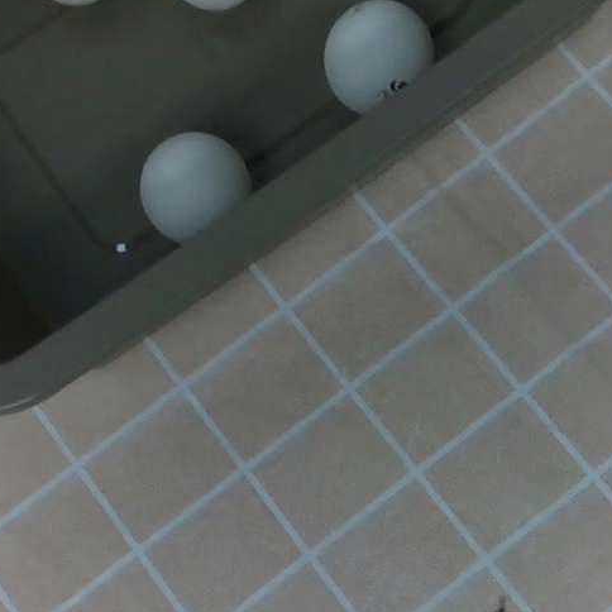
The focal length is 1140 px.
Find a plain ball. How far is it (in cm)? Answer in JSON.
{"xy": [196, 176], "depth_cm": 39.5}
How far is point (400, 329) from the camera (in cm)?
41.7
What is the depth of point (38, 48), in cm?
45.4
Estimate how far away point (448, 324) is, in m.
0.416
